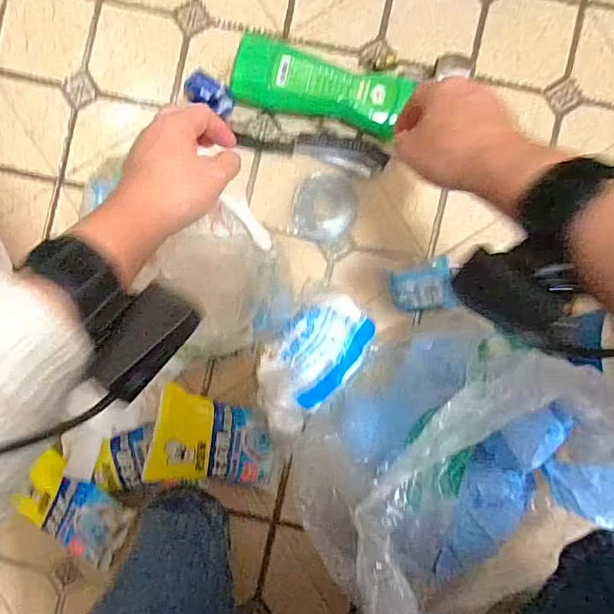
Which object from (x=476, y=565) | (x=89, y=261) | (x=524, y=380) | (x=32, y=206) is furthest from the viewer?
(x=32, y=206)

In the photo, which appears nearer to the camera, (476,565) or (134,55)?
(476,565)

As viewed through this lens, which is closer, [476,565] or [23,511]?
[476,565]

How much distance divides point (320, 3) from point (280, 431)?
470mm

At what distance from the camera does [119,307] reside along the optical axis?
0.825 ft

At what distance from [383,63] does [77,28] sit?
0.337 m

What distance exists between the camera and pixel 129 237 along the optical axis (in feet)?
0.877

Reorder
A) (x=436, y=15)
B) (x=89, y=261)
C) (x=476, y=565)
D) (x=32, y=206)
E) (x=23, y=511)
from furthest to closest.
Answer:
(x=436, y=15)
(x=32, y=206)
(x=23, y=511)
(x=476, y=565)
(x=89, y=261)

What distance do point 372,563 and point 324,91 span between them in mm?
442

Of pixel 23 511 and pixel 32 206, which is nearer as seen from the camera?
pixel 23 511

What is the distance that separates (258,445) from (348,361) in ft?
0.417

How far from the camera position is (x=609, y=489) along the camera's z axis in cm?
40.7

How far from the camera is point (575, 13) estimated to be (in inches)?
22.57

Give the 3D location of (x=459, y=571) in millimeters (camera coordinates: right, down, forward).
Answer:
(129, 225, 390)

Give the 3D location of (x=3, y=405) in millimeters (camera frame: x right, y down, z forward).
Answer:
(-142, 46, 202)

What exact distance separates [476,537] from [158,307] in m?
0.339

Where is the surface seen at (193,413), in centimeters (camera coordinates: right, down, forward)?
(-11.2, 10.6, 44.2)

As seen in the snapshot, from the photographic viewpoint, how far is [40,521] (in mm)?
459

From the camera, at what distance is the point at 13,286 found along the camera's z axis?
0.729 ft

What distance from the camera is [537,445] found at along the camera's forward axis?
0.435m

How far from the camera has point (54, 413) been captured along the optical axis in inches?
9.04

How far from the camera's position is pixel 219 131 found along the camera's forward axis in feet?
1.191

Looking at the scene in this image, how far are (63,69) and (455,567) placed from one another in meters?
0.638
